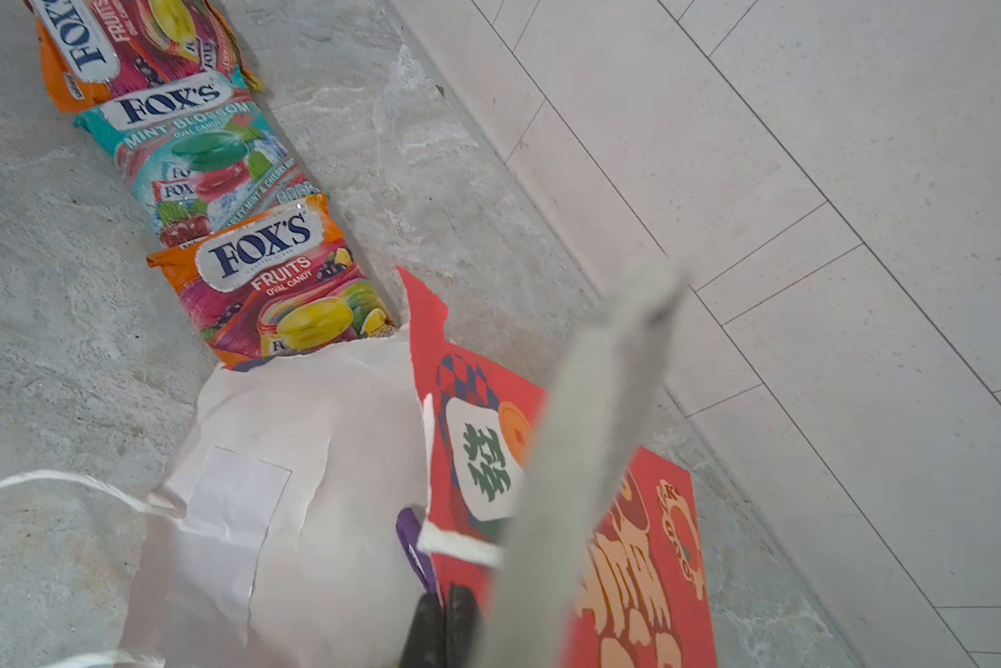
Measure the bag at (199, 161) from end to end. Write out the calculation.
True size ≈ 12.5 cm
Opposite edges: (148, 89), (241, 221)
Apparent size = sqrt((241 - 148)^2 + (221 - 89)^2) = 161 px
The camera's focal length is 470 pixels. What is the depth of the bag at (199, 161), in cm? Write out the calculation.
Depth = focal length * true size / apparent size = 470 * 12.5 / 161 = 36.5 cm
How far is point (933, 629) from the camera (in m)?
0.401
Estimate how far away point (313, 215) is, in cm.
37.0
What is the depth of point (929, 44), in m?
0.286
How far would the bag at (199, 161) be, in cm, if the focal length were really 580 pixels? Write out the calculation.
Depth = focal length * true size / apparent size = 580 * 12.5 / 161 = 45.0 cm
